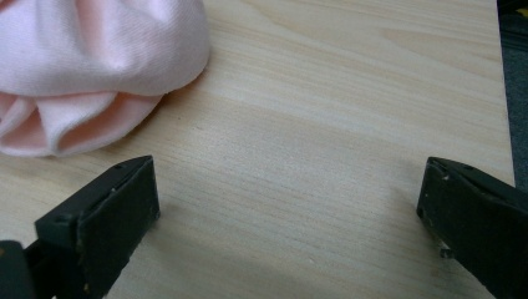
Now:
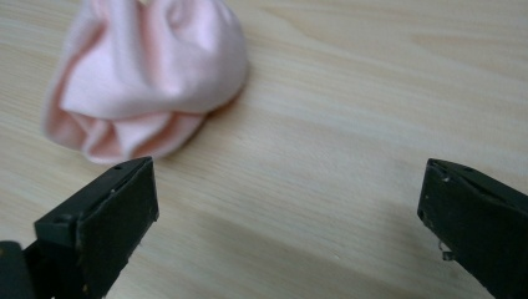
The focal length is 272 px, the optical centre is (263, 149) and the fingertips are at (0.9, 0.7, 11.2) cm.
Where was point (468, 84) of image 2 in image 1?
[435, 78]
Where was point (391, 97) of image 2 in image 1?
[362, 88]
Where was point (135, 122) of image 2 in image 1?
[65, 102]
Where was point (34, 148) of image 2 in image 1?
out of view
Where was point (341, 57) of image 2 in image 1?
[311, 47]
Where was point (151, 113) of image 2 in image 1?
[88, 93]
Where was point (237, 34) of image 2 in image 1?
[198, 9]
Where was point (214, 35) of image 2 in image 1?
[171, 5]
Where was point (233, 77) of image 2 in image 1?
[193, 58]
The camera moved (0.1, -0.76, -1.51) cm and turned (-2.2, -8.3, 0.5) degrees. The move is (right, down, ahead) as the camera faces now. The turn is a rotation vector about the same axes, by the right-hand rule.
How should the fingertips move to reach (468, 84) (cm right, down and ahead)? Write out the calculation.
Match in image 1: (435, 78)
Lens distortion: small
Without the rotation = (435, 78) rotated by (2.2, 8.3, -0.5) degrees = (498, 56)
Disparity in x = 498 - 468 = 30 px
Pixels from centre = 498 - 263 = 235 px
Depth = (focal length * move right - pixels from centre * move ahead) / disparity = (272 * 0.1 - 235 * (-1.51)) / 30 = (27.2 - (-354.85)) / 30 = 382.05 / 30 = 12.7 cm
Right of the camera = (x - centre x) * depth / focal length = (468 - 263) * 12.7 / 272 = 9.6 cm
Down from the camera = (y - centre y) * depth / focal length = (84 - 149) * 12.7 / 272 = -3.0 cm
From the fingertips = (right, down, depth) - fingertips = (9.6, -3.0, 12.7) - (0.9, 0.7, 11.2) = (8.7, -3.7, 1.5) cm
Would the fingertips close on that exact spot? no
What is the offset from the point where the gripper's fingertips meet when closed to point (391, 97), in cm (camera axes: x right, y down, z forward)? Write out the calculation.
Match in image 1: (362, 88)
Lens distortion: small
Without the rotation = (362, 88) rotated by (2.2, 8.3, -0.5) degrees = (410, 71)
Disparity in y = 71 - 97 = -26 px
Pixels from centre = 71 - 149 = -78 px
Depth = (focal length * move down - pixels from centre * move ahead) / disparity = (272 * (-0.76) - (-78) * (-1.51)) / (-26) = (-206.72 - 117.78) / (-26) = -324.5 / (-26) = 12.5 cm
Right of the camera = (x - centre x) * depth / focal length = (391 - 263) * 12.5 / 272 = 5.9 cm
Down from the camera = (y - centre y) * depth / focal length = (97 - 149) * 12.5 / 272 = -2.4 cm
From the fingertips = (right, down, depth) - fingertips = (5.9, -2.4, 12.5) - (0.9, 0.7, 11.2) = (5.0, -3.1, 1.3) cm
Would the fingertips close on that exact spot? no
